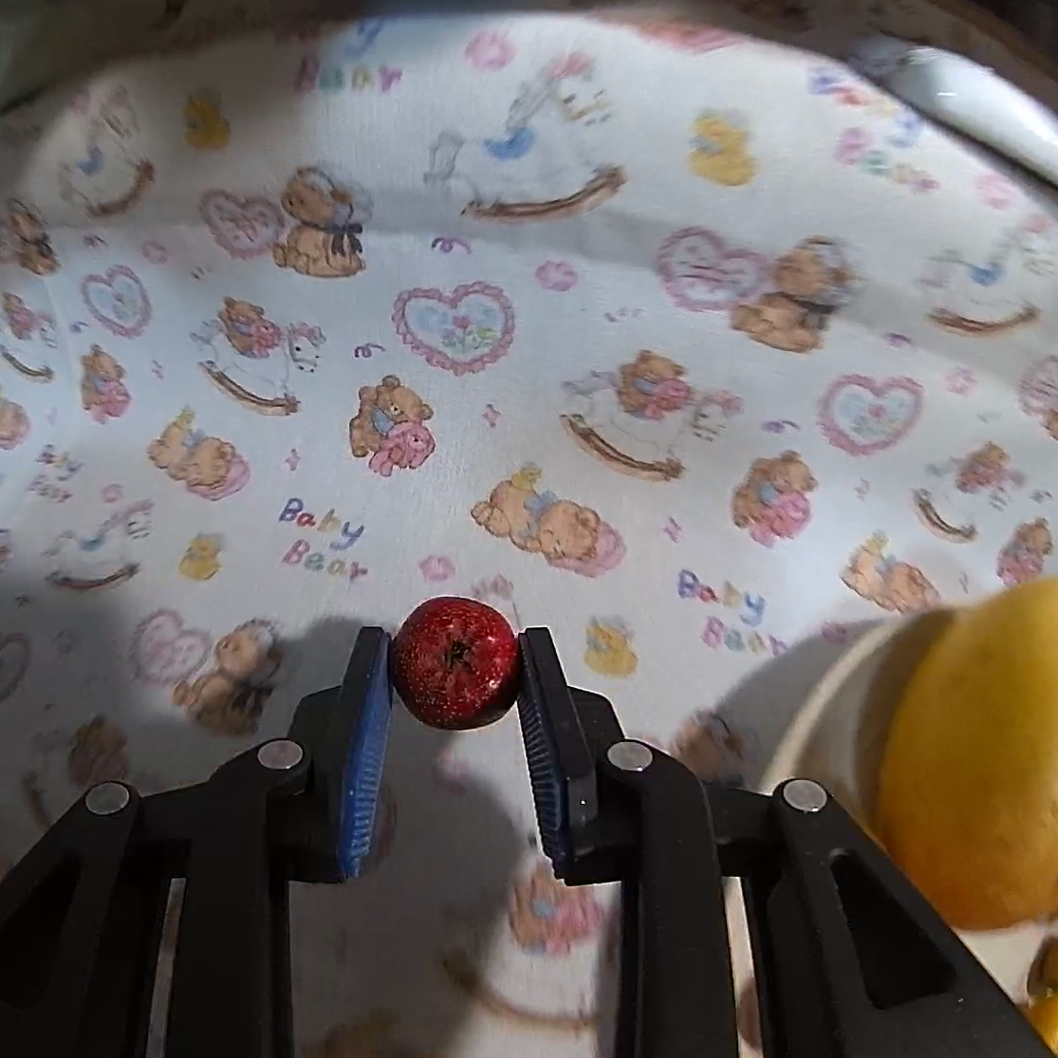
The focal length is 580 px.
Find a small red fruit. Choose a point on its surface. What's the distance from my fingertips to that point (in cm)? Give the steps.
Where the fingertips would meet: pixel (458, 653), depth ≈ 12.9 cm
Small red fruit: pixel (455, 648), depth ≈ 11.2 cm
Forward = object depth − fingertip depth = 11.2 − 12.9 = -1.7 cm
Right of the fingertips ≈ -0.1 cm
Down from the fingertips ≈ -0.6 cm
Distance = √(forward² + right² + down²) = √((-1.7)² + (-0.1)² + (-0.6)²) = 1.8 cm
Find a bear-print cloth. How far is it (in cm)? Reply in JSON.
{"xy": [160, 434], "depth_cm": 21.0}
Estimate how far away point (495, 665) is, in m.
0.110
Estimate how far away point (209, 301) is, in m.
0.175
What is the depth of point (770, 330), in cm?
13.7
